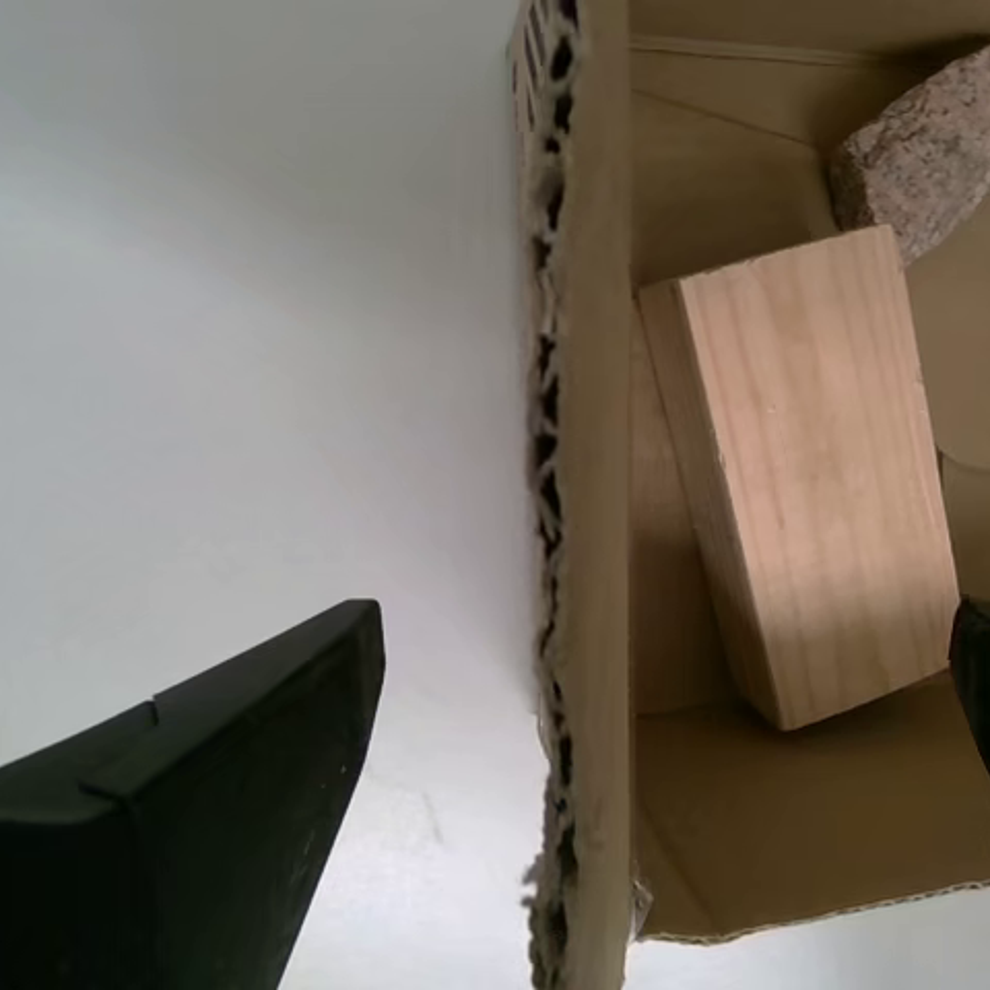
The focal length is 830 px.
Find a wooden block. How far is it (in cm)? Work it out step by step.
Position in the image: (782, 351)
Edge pixels: (763, 258), (873, 698)
Apparent span = sqrt((873 - 763)^2 + (698 - 258)^2) = 454 px
Actual span ≈ 11.7 cm
Distance from the camera = focal length * actual span / apparent span = 830 * 11.7 / 454 = 21.4 cm
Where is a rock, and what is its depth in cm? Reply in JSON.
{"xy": [914, 174], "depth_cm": 22.5}
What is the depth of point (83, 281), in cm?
20.4
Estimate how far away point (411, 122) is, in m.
0.217
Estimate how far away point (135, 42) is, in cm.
20.1
